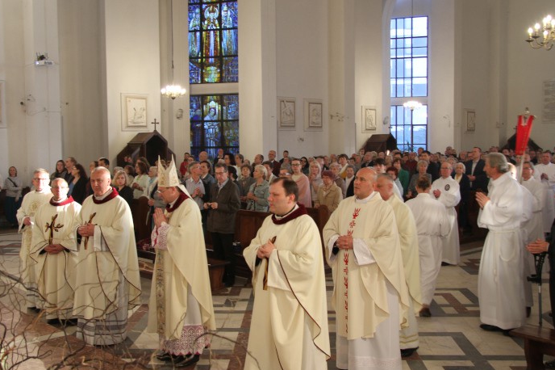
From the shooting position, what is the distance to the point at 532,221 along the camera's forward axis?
896 cm

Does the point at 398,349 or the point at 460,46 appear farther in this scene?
the point at 460,46

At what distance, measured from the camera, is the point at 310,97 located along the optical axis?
20.8 meters

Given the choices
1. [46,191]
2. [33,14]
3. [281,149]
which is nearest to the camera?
[46,191]

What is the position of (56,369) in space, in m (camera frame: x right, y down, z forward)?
(-0.66, 0.55, 1.70)

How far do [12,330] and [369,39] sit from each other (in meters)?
22.6

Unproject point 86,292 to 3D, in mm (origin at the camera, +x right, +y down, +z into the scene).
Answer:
(-2065, 1166, 6207)

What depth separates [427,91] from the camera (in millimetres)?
28005

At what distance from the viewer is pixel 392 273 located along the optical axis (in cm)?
520

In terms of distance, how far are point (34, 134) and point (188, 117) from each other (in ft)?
21.0

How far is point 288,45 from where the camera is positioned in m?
20.0

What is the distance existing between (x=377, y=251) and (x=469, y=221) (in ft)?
29.3

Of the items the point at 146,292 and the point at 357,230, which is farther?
the point at 146,292

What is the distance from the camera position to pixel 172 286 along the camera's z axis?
223 inches

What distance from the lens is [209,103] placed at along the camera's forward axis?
22.0 meters

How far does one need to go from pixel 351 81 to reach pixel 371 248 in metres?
17.0

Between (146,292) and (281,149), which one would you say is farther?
(281,149)

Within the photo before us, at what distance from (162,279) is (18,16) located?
43.5 ft

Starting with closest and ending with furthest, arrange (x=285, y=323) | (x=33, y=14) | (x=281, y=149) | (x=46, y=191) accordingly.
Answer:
(x=285, y=323), (x=46, y=191), (x=33, y=14), (x=281, y=149)

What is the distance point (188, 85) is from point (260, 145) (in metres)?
4.71

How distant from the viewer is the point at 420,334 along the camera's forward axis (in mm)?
6730

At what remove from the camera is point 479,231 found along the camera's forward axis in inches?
522

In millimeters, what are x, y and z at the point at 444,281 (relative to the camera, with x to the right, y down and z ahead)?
(2686, 1549, 9346)
